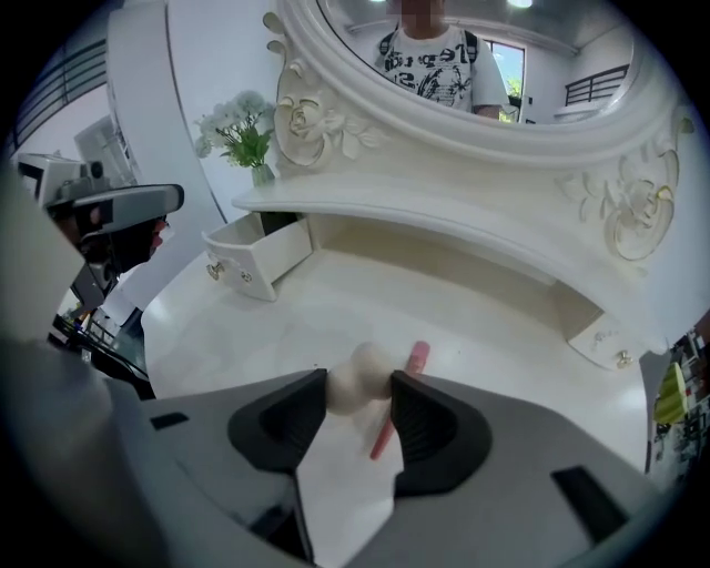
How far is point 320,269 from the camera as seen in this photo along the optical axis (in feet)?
0.78

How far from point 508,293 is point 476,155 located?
0.18 meters

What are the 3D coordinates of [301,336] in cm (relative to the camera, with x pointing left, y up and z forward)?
(6.0, -5.2, 16.9)

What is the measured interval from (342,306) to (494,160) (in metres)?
0.25

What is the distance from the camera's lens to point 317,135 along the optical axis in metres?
0.21

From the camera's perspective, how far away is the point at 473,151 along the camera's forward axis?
14.0 centimetres

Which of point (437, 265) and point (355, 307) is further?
point (437, 265)

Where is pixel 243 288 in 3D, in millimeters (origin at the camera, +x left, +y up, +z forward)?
(153, -2, 199)

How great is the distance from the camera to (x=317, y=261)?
24.8 centimetres

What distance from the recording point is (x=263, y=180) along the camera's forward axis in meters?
0.30

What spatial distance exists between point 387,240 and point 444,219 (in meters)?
0.14

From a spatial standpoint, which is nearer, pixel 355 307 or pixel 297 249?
pixel 355 307

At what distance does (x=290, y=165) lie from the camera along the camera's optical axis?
10.98 inches

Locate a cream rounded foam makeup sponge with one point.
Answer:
(358, 375)

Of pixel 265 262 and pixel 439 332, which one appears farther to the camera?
pixel 265 262

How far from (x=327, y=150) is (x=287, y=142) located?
95mm

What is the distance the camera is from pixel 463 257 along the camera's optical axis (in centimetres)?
23.4

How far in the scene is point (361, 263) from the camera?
0.782 ft
